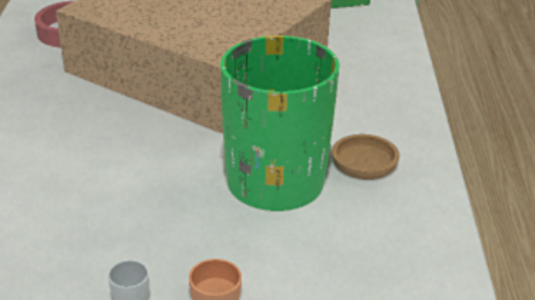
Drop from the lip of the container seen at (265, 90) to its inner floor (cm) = 13.1
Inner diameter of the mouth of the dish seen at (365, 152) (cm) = 5.9
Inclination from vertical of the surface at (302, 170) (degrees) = 3
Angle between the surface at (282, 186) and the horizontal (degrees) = 86
